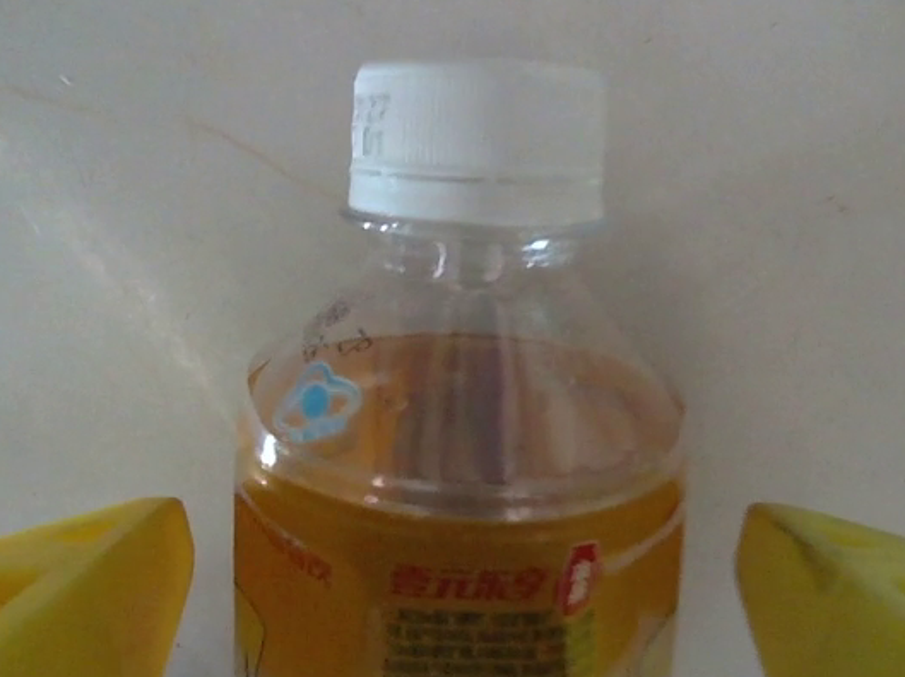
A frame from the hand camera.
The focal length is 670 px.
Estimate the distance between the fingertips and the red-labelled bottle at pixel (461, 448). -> 0.03 metres in a straight line.
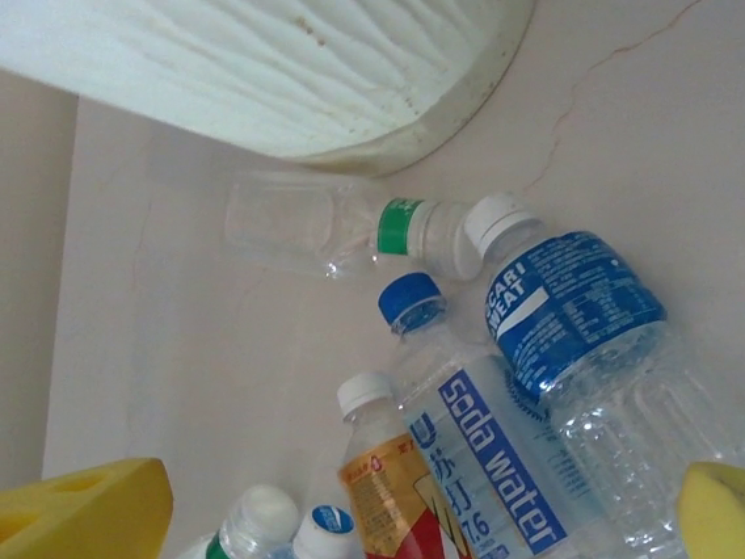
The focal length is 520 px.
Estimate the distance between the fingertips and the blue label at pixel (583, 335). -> 0.11 metres in a straight line.
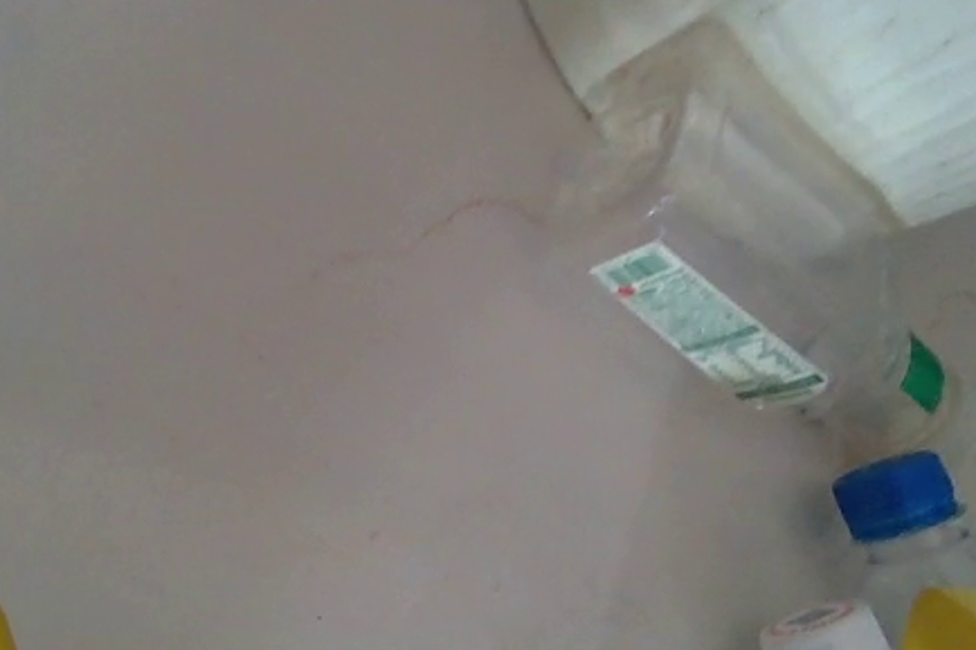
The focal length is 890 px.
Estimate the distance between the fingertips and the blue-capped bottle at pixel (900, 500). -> 0.21 metres in a straight line.
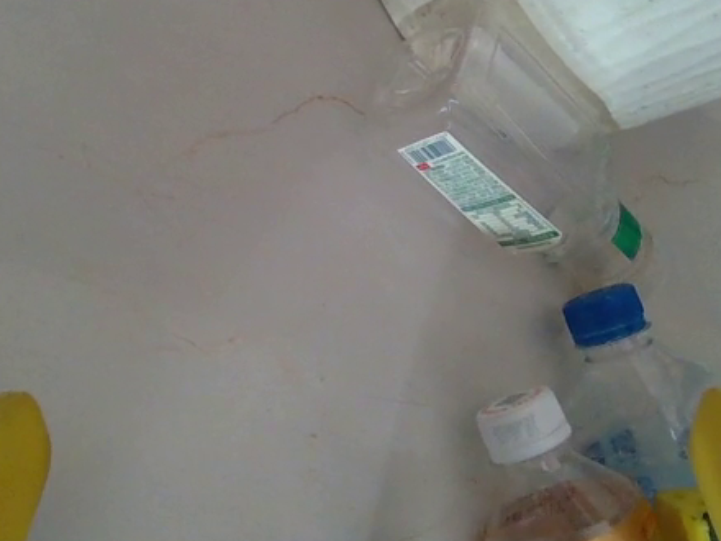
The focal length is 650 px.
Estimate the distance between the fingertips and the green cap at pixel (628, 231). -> 0.23 metres in a straight line.
